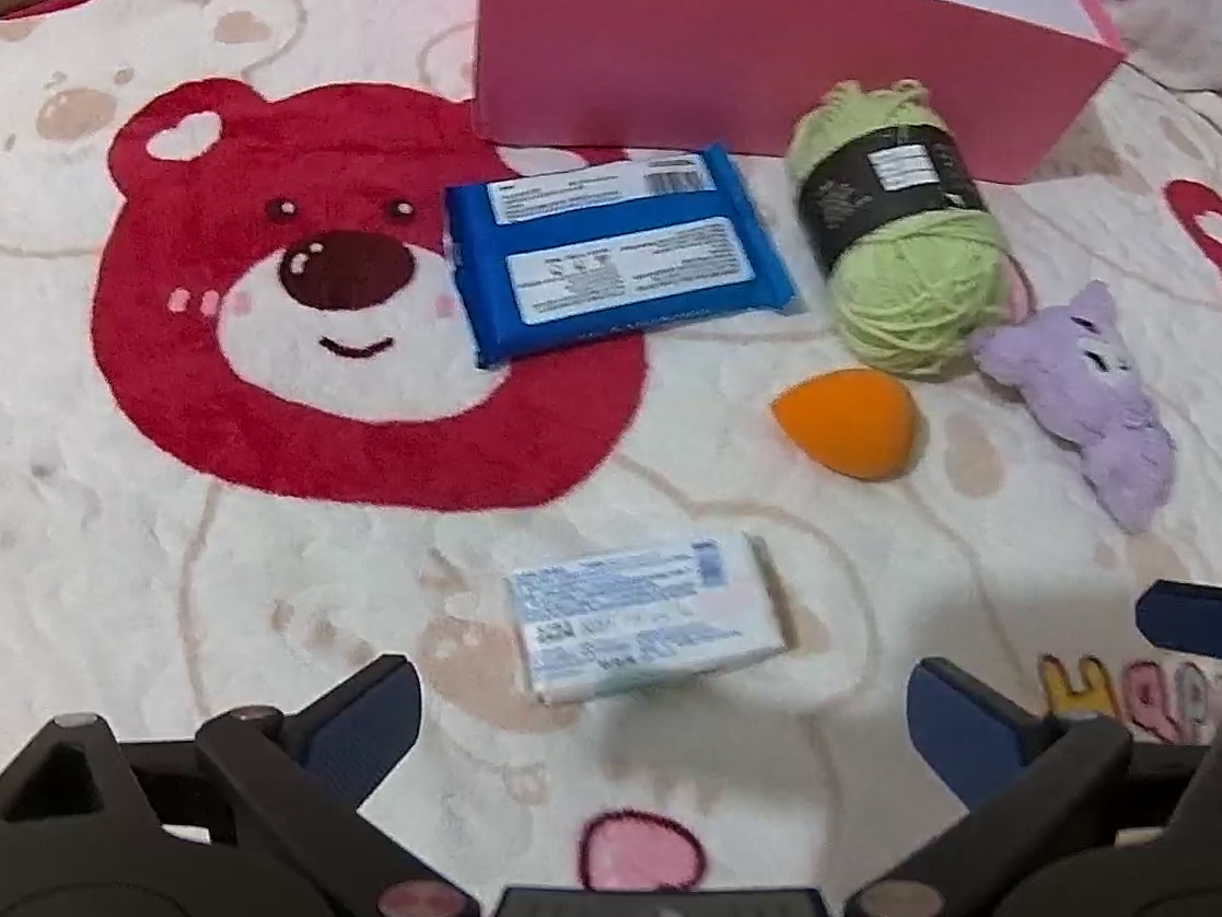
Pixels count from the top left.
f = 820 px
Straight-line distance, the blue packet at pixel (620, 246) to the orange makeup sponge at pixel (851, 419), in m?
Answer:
0.110
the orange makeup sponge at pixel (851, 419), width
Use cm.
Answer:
5.3
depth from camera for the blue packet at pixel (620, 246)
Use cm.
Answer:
30.7
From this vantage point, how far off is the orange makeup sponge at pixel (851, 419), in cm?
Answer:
28.4
